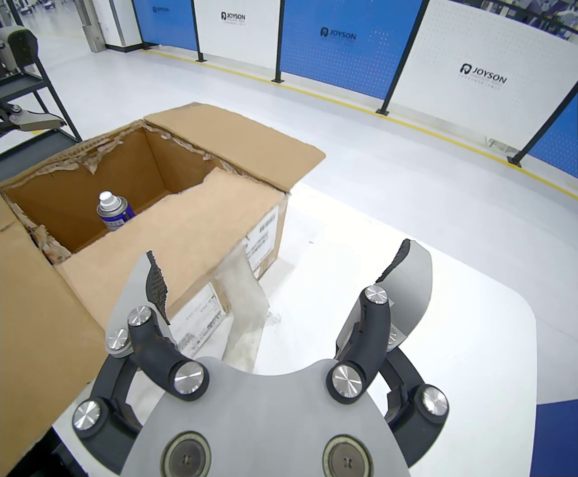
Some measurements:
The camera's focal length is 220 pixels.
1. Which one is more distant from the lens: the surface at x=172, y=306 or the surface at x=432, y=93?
the surface at x=432, y=93
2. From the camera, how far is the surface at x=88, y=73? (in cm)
~269.4 cm
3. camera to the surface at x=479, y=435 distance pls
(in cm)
~25.5 cm
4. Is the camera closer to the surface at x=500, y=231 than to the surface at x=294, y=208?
no
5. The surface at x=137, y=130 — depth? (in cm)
~35.8 cm
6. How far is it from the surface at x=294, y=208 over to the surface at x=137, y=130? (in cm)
~31.8 cm
